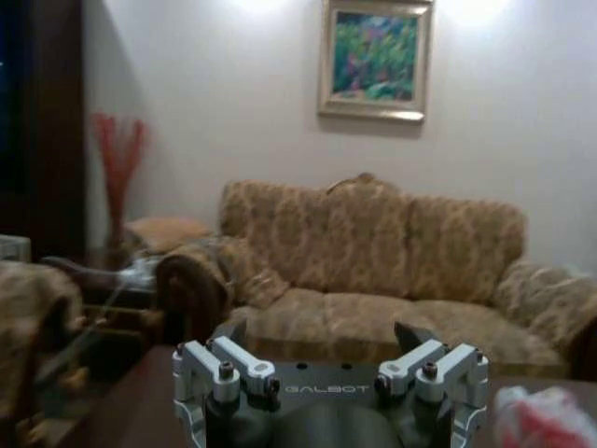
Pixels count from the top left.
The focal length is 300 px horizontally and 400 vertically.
Q1. Distance of the point at 55,106 from the lens?
A1. Approx. 2.09 metres.

Q2. In this photo, does the point at 264,106 lie less than 1.2 metres from the point the shot was taken from? Reply YES or NO.
A2. NO.

Q3. What's the z-distance of the point at 336,257 from the camera?
A3. Approx. 2.02 metres.

Q4. Quick one: depth of the point at 393,199?
A4. Approx. 2.05 metres.

Q5. 0.3 metres: is the point at 558,423 farther than that from the camera? Reply YES or NO.
A5. YES.

